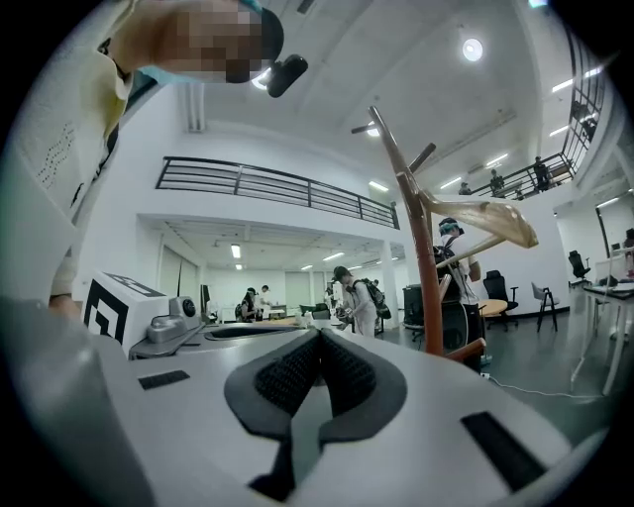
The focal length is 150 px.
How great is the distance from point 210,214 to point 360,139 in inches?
165.96

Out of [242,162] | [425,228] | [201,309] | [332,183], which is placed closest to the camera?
[425,228]

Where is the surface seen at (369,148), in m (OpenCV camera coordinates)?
(1.522, -3.209, 3.804)

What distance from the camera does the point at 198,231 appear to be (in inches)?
126.52

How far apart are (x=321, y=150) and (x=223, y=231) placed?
352.6cm

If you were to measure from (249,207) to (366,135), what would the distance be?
12.049 ft

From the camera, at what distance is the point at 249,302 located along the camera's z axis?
3.211 metres

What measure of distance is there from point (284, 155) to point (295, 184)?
1.019m

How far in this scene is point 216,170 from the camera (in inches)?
99.97

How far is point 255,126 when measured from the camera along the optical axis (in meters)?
2.936

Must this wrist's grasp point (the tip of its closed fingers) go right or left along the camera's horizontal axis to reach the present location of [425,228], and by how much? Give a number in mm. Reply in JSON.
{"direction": "right", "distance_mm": 223}

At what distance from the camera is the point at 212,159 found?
98.38 inches

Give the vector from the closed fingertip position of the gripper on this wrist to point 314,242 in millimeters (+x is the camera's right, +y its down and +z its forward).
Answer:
(-125, -409, 4063)

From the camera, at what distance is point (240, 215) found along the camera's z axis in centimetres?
249.8

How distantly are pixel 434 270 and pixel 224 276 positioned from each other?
7077mm

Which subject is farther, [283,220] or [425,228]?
[283,220]

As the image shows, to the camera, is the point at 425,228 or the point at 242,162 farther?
the point at 242,162

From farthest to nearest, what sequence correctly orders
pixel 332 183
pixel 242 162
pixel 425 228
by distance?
pixel 332 183
pixel 242 162
pixel 425 228

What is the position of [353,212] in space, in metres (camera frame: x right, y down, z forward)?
(0.919, -1.150, 3.914)

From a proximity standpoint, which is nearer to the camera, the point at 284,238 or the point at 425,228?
the point at 425,228

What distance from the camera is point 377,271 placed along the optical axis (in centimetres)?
544.7

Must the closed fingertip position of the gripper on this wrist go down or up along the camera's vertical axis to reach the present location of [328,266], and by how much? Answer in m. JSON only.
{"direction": "down", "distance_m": 0.433}

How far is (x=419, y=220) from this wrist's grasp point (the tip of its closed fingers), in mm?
292

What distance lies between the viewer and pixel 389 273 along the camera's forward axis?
3965 mm

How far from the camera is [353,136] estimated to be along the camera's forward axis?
136.57 inches

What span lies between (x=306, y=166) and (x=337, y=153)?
4.055 ft

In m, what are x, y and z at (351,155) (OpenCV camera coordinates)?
(0.995, -3.085, 4.114)
